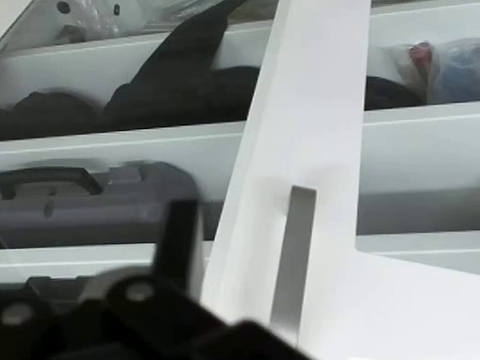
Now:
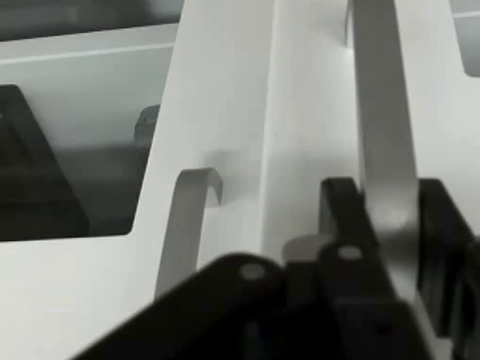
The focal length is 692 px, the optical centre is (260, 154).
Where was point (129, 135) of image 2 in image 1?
hidden
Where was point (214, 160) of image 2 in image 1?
out of view
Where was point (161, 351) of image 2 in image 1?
on the gripper
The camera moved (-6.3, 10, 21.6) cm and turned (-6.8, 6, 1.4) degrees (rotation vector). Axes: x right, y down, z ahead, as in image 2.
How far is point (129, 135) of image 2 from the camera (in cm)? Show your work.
In image 1: hidden, so can't triangulate
Depth: about 54.8 cm
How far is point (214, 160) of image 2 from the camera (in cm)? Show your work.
In image 1: out of view, so can't triangulate
Depth: about 30.8 cm
